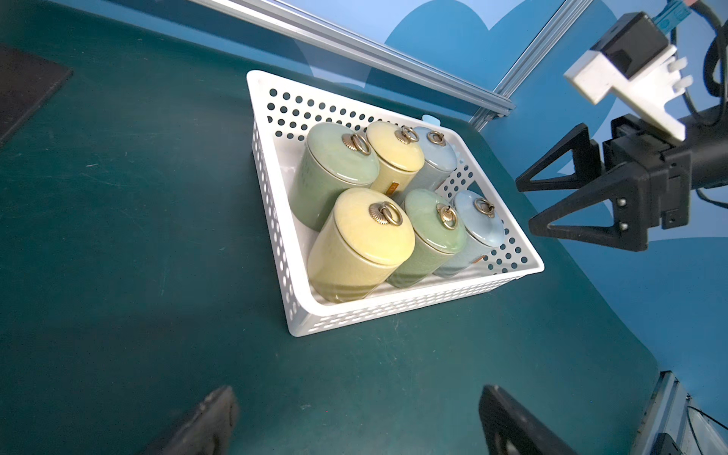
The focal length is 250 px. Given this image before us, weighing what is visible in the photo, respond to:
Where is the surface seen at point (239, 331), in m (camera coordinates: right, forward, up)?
(-0.097, 0.207, -0.064)

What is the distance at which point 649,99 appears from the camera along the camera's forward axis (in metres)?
0.18

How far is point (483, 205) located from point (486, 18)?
486mm

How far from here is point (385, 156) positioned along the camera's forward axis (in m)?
0.28

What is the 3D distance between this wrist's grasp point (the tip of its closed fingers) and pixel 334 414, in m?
0.14

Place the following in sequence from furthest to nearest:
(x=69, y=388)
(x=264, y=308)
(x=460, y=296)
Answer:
(x=460, y=296) > (x=264, y=308) > (x=69, y=388)

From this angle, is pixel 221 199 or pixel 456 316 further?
pixel 456 316

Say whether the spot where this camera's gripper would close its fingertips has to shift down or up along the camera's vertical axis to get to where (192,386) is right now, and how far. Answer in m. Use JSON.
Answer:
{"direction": "down", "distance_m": 0.040}

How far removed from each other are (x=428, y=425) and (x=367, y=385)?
0.07m

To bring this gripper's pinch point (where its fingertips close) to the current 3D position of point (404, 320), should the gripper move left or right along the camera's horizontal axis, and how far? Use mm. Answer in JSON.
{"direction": "right", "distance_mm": 51}

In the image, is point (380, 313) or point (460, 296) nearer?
point (380, 313)

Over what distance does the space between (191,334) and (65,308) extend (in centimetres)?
7.7

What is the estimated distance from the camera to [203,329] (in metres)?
0.20

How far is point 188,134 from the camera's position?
0.916ft

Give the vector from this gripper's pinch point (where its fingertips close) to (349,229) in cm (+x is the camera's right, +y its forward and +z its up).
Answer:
(-0.8, 10.4, 6.3)

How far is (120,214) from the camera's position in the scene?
0.21 meters

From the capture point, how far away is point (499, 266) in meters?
0.38

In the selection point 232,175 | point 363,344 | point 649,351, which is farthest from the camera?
point 649,351

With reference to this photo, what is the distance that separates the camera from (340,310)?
17.3 cm

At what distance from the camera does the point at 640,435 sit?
1.222ft

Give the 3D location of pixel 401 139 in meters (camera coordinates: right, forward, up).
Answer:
(0.048, 0.290, 0.114)

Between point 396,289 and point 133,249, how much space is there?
0.814 ft

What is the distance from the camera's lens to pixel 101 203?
0.21m

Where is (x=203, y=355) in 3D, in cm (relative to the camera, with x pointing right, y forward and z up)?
(-11.5, 18.9, -7.5)

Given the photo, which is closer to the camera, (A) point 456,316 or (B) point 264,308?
(B) point 264,308

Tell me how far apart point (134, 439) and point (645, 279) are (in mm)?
811

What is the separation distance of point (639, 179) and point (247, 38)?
50.1 centimetres
